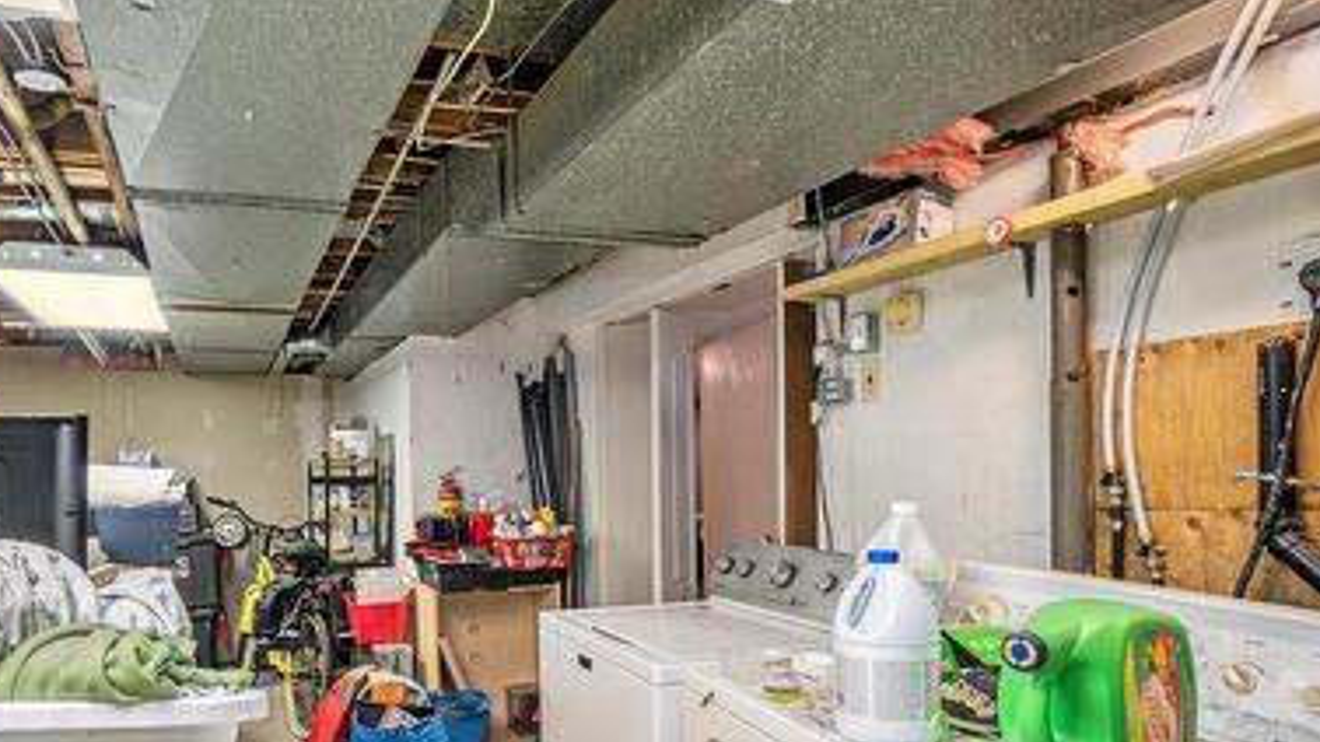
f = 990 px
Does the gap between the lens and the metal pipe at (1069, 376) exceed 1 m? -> Yes
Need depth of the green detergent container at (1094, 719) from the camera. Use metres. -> 0.97 m
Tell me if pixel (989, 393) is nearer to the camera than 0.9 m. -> No
